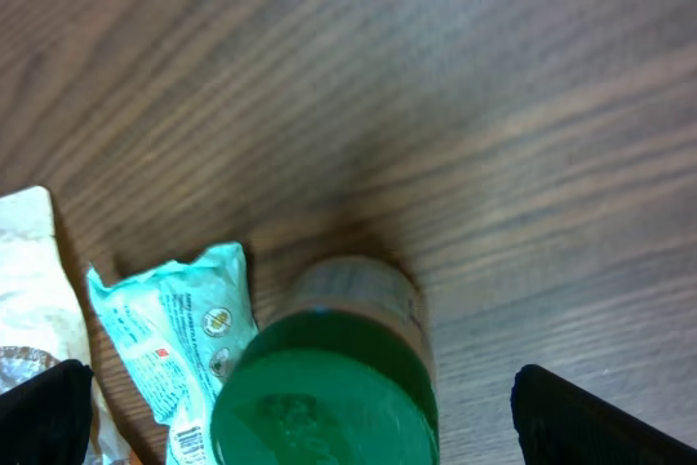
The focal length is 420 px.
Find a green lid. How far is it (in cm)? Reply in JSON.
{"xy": [311, 408], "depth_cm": 11.4}
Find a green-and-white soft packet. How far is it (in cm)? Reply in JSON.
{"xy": [174, 311], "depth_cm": 17.6}
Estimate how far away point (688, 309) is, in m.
0.17
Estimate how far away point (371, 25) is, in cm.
16.5
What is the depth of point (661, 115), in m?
0.15
